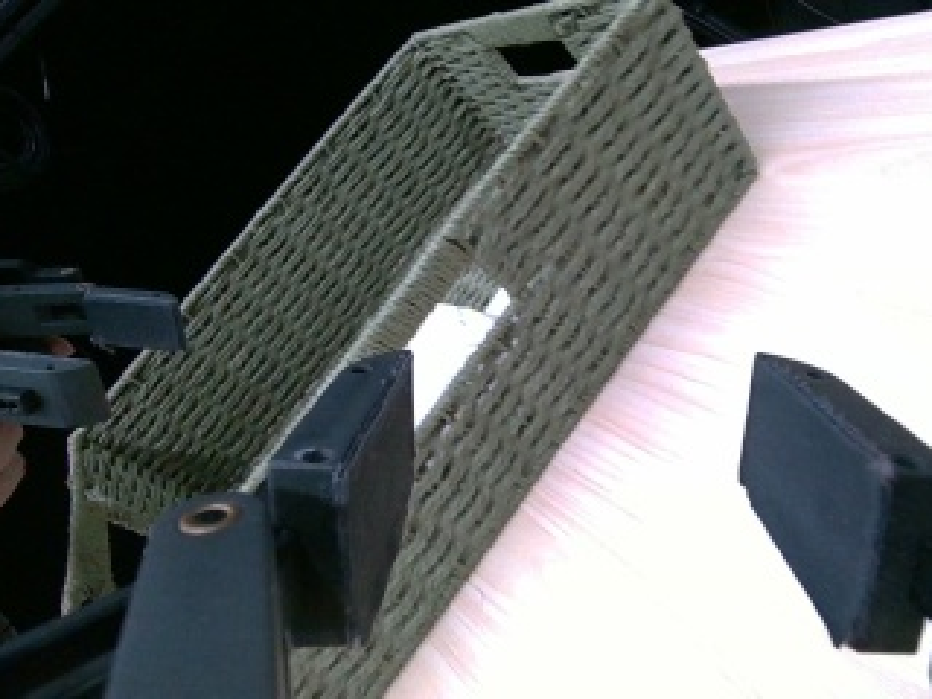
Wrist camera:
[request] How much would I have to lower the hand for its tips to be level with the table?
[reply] ~6.2 inches
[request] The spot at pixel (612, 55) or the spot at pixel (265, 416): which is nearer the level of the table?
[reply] The spot at pixel (265, 416)
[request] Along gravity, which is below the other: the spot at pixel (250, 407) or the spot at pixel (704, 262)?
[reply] The spot at pixel (704, 262)
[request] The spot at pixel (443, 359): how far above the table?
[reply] ~0.9 inches
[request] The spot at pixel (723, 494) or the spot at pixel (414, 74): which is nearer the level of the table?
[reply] The spot at pixel (723, 494)
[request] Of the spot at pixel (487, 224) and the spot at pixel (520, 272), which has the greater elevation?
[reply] The spot at pixel (487, 224)
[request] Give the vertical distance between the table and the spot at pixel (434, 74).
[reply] ~3.4 inches
